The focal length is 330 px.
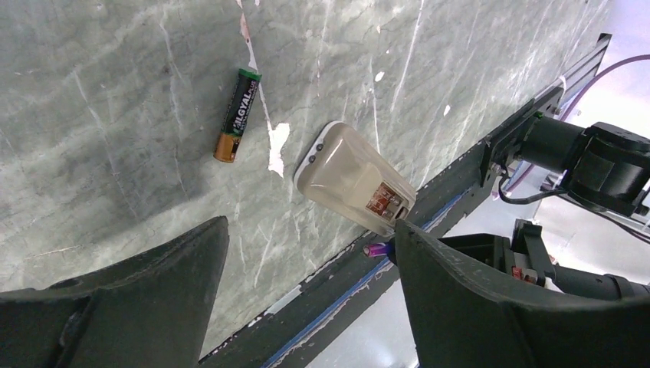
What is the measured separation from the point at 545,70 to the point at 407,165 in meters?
0.279

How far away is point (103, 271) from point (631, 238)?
111.2cm

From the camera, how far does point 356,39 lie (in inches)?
7.26

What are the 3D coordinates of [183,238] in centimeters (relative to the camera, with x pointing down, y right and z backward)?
(1.8, -4.8, -11.4)

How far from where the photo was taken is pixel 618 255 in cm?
85.7

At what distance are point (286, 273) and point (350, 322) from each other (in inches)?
5.63

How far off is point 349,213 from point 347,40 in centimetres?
11.0

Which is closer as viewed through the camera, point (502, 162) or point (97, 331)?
point (97, 331)

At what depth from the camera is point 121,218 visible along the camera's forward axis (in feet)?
0.466

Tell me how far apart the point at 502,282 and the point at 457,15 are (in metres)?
0.222

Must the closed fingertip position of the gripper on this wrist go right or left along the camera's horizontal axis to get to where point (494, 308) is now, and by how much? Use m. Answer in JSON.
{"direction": "right", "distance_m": 0.039}

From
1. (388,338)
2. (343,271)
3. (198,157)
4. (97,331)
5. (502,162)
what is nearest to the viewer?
(97,331)

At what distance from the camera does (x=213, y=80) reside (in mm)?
142

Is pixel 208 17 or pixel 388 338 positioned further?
pixel 388 338

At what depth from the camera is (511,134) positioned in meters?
0.404

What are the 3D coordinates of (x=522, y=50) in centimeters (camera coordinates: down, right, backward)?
(-14.1, 20.6, -34.0)

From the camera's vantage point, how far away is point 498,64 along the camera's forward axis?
12.48 inches

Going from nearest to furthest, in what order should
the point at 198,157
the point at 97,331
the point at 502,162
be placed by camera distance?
the point at 97,331
the point at 198,157
the point at 502,162

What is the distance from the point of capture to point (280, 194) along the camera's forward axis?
0.200m

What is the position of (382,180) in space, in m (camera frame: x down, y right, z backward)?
(-0.004, 0.041, -0.233)

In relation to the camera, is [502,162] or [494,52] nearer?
[494,52]

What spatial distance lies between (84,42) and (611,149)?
45.4cm

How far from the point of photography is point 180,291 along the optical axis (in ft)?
0.329

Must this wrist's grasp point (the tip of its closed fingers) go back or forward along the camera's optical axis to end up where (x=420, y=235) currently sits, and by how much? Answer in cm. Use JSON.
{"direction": "back", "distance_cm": 3.3}

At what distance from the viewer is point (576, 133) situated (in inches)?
15.34

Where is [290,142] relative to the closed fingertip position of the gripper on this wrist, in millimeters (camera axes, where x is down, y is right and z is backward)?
(-42, -13, -37)

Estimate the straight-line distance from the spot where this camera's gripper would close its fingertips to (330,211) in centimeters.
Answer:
9.3
